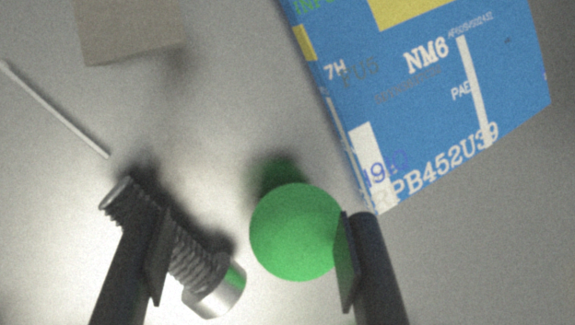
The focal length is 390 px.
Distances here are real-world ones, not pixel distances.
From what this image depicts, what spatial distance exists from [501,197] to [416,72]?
11.3cm

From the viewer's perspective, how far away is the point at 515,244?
0.243 meters

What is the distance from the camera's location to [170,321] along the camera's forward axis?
186mm

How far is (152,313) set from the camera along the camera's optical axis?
0.600 feet

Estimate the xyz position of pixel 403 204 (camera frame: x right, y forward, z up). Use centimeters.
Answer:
(6.3, 20.6, -2.3)

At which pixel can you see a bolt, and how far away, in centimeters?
(188,259), 15.7 centimeters

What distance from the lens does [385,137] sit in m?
0.178

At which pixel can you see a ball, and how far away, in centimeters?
[295, 232], 14.7 centimeters

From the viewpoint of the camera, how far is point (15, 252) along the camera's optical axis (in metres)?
0.156

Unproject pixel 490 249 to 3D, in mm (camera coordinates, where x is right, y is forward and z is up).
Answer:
(137, 236, -57)

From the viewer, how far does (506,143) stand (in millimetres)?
217

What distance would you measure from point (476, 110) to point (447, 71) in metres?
0.029

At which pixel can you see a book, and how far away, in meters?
(412, 52), 0.172 meters

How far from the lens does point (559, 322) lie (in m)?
0.297

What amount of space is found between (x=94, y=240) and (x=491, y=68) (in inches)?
8.58

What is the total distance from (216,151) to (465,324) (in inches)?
8.54

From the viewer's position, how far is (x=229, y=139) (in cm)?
17.2
